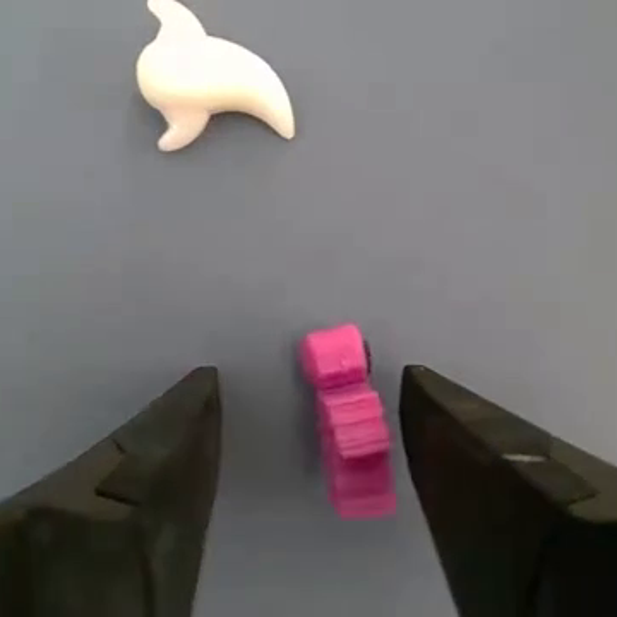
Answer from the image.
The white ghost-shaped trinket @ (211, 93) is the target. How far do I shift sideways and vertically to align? Relative to where the gripper currently aims, the white ghost-shaped trinket @ (211, 93) lies 0.019 m to the left and 0.056 m up.
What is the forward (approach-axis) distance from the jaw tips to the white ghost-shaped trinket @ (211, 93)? The approach depth from the fingertips to the white ghost-shaped trinket @ (211, 93) is about 0.016 m.
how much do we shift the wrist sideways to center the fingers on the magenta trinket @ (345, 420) The side offset from the fingertips to the magenta trinket @ (345, 420) works out to 0.005 m to the right.
